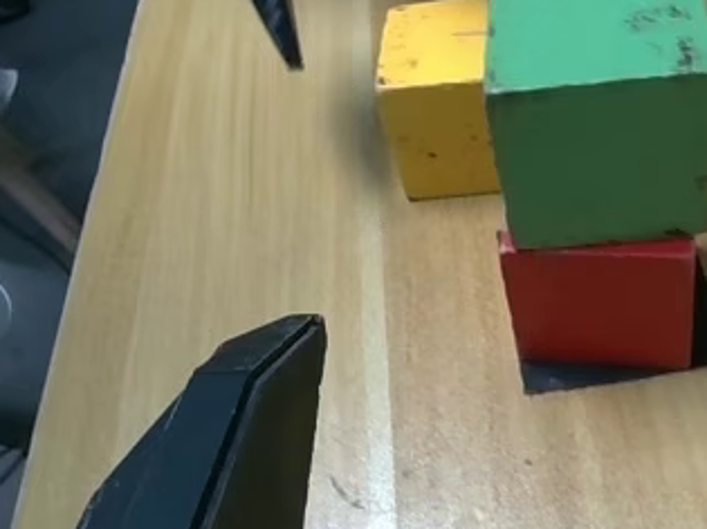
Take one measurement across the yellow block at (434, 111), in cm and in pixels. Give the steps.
True span ≈ 5.3 cm
Edges: (428, 3), (440, 196)
Apparent span = √((440 − 428)² + (196 − 3)²) = 193 px
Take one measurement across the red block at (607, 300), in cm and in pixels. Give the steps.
True span ≈ 3.9 cm
Edges: (508, 297), (692, 304)
Apparent span = √((692 − 508)² + (304 − 297)²) = 184 px
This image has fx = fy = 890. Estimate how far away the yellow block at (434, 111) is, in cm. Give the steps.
Depth = focal length × true span / apparent span = 890 × 5.3 / 193 = 24.4 cm
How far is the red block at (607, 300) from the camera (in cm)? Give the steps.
Depth = focal length × true span / apparent span = 890 × 3.9 / 184 = 18.9 cm
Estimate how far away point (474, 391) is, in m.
0.209
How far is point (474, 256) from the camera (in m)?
0.236
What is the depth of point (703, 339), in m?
0.209
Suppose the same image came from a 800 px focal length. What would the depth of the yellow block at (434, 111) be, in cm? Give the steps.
Depth = focal length × true span / apparent span = 800 × 5.3 / 193 = 22.0 cm
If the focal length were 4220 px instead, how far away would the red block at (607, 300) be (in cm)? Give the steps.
Depth = focal length × true span / apparent span = 4220 × 3.9 / 184 = 89.4 cm
